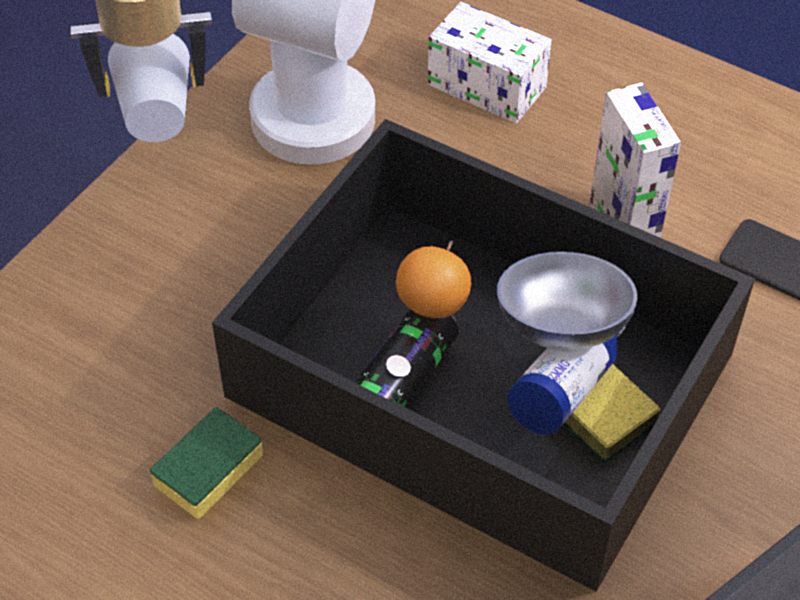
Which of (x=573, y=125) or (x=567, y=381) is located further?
(x=573, y=125)

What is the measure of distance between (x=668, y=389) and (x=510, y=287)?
19.3cm

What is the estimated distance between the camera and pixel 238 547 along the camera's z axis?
1.328 metres

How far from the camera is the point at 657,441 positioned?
4.117 ft

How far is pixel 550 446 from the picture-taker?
1389 millimetres

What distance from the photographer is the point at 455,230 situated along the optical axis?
5.049ft

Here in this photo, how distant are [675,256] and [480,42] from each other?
382 millimetres

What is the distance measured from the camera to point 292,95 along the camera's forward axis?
5.157 ft

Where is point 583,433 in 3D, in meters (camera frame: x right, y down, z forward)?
(0.171, 0.125, 1.378)

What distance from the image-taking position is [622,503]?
1.218 metres

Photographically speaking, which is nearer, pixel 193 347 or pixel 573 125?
pixel 193 347

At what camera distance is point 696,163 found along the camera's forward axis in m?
1.615

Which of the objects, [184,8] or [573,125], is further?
[184,8]

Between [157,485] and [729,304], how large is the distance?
1.799 ft

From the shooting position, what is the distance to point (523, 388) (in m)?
1.311

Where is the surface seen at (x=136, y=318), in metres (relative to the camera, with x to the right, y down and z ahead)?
(-0.265, 0.019, 1.485)

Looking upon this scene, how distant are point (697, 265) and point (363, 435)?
0.349 meters
